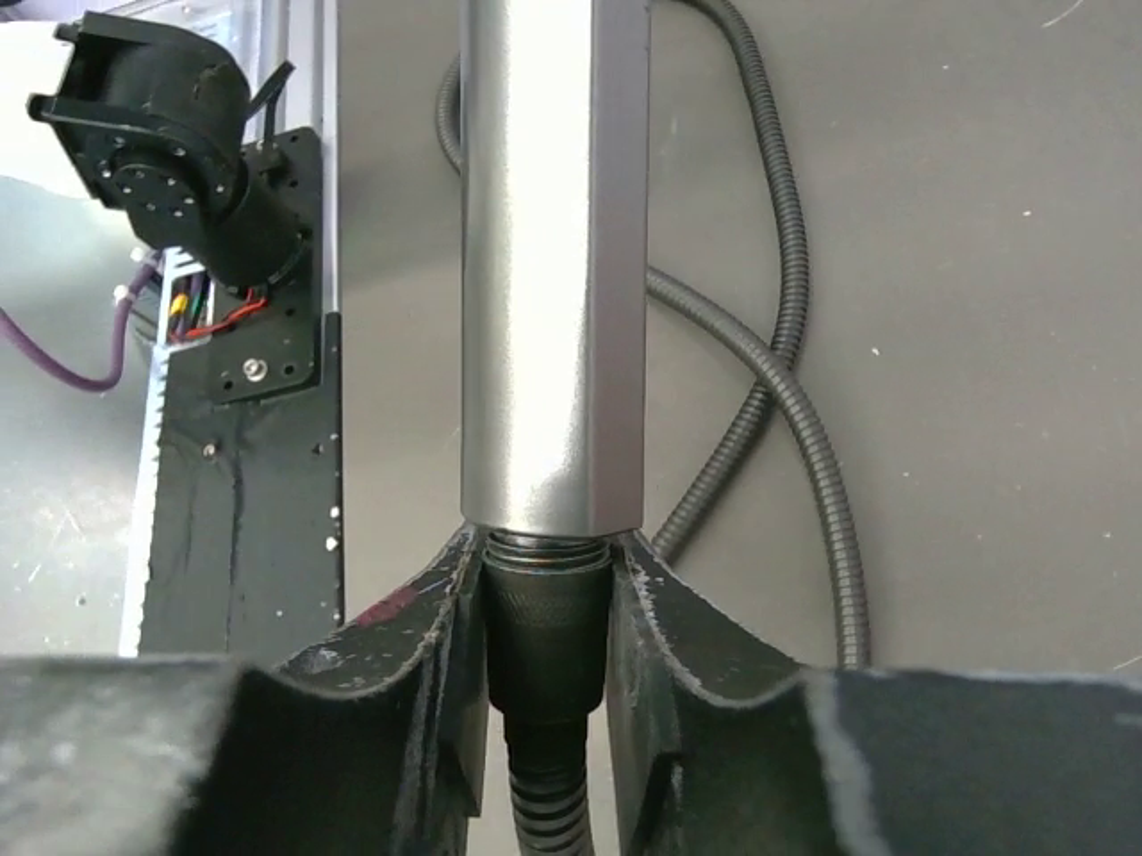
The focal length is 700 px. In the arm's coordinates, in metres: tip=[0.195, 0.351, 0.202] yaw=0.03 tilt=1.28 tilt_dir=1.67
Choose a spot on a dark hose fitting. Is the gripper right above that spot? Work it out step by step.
Dark hose fitting: at (545, 598)
Where the gripper would land: (553, 528)
Offset right in the image ≈ 0.005 m
Offset up in the image ≈ -0.020 m
Image right, in the arm's axes = (cos(yaw), sin(yaw)) = (cos(0.03), sin(0.03)) = (1.000, 0.030)
Image up, in the arm's axes = (-sin(yaw), cos(yaw)) = (-0.030, 1.000)
Move = offset right · image right + offset up · image up = 0.005 · (1.000, 0.030) + (-0.020) · (-0.030, 1.000) = (0.006, -0.020) m
Target = tip + move = (0.195, 0.351) + (0.006, -0.020) = (0.201, 0.331) m
Distance to move = √(0.006² + (-0.020)²) = 0.021 m
Lined up (within 0.02 m)? 0.021 ≥ 0.02, so no
